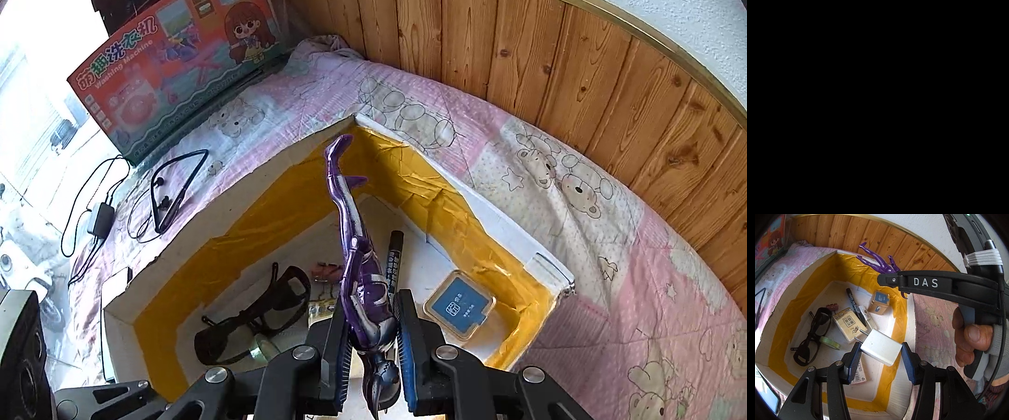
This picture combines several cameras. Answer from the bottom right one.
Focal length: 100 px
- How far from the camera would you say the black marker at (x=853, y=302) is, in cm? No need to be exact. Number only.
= 26
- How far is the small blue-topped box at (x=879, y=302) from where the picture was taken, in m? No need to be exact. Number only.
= 0.25
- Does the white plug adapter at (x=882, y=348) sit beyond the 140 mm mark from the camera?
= No.
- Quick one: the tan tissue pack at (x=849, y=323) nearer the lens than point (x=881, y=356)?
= No.
